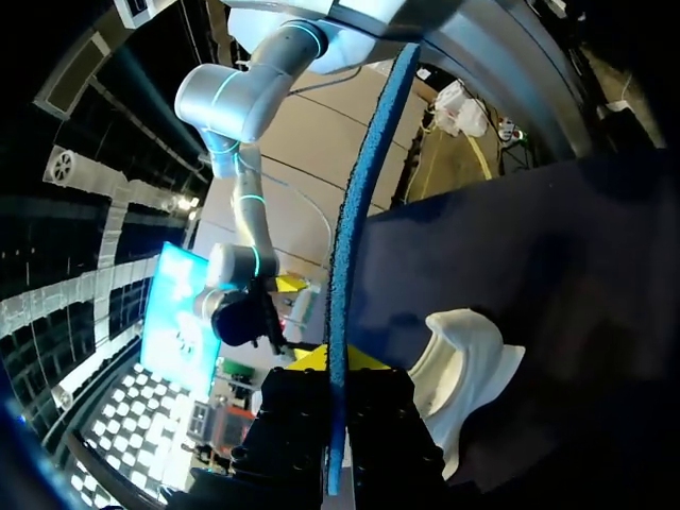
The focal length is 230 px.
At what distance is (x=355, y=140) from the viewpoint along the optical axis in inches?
84.93

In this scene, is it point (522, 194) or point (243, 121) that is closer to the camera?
point (522, 194)

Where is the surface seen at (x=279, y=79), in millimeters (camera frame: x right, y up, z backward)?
(-99, 308, -280)

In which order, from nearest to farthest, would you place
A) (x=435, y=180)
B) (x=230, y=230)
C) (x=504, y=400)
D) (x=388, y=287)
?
(x=504, y=400) → (x=388, y=287) → (x=435, y=180) → (x=230, y=230)

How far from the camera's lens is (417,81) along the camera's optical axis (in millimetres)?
1862

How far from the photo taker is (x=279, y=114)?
189.9cm

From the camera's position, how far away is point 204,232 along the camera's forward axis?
200.8 cm

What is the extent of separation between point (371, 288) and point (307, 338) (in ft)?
1.638

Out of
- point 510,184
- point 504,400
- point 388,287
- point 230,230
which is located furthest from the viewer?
point 230,230

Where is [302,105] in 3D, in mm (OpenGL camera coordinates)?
(-380, 1621, -1935)

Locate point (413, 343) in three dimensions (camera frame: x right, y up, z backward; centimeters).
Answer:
(13.2, -14.6, -35.9)

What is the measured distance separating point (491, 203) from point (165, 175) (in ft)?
20.213

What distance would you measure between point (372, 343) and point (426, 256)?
0.745 feet

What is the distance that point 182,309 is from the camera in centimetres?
129.1

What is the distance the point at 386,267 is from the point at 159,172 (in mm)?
5759

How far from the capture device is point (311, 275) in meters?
2.349

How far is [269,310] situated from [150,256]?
627.4 cm

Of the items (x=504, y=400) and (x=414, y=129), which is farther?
(x=414, y=129)

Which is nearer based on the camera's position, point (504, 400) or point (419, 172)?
point (504, 400)

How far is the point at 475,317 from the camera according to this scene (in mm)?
180

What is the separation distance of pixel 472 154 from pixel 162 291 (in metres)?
2.560

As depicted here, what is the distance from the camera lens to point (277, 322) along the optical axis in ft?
1.174

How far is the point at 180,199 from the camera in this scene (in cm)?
482.3
